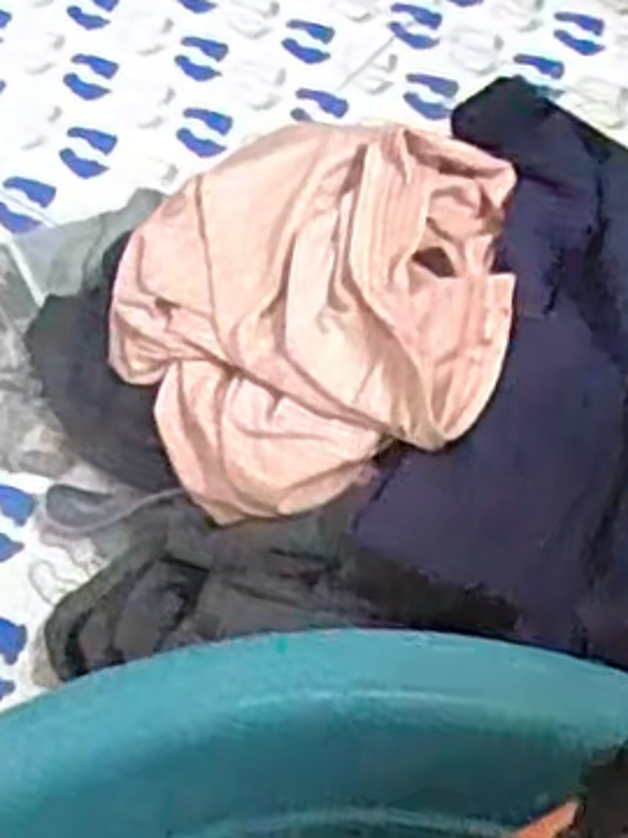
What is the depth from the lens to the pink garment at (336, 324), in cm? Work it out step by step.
Edge pixels: (108, 321), (513, 321)
Real size parallel to the image plane ≈ 18.9 cm
Size in pixels = 513 − 108 = 405 px
Focal length ≈ 1410 px
Distance = focal length × real size ÷ size in pixels = 1410 × 18.9 ÷ 405 = 65.8 cm
